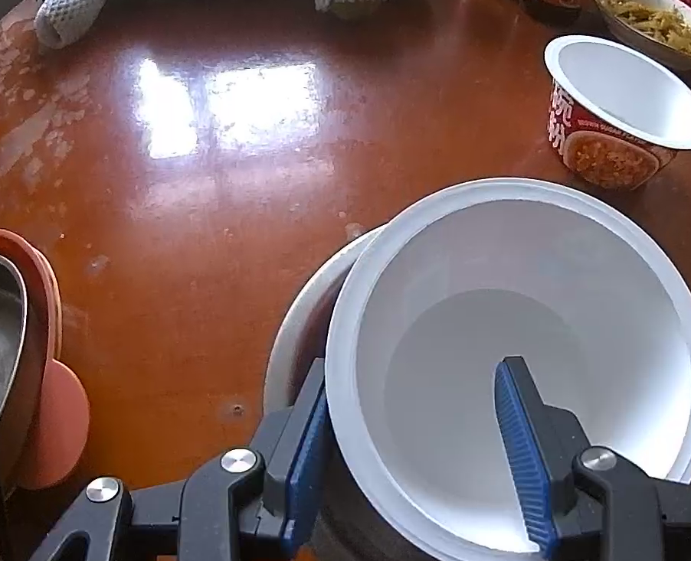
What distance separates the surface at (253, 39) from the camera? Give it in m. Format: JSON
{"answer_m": 0.311}
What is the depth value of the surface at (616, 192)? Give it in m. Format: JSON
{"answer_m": 0.236}
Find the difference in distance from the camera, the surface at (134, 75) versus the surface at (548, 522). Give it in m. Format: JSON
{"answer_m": 0.221}
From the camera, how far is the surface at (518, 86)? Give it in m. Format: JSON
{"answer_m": 0.289}
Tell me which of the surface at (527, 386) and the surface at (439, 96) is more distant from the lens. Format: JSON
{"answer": "surface at (439, 96)"}
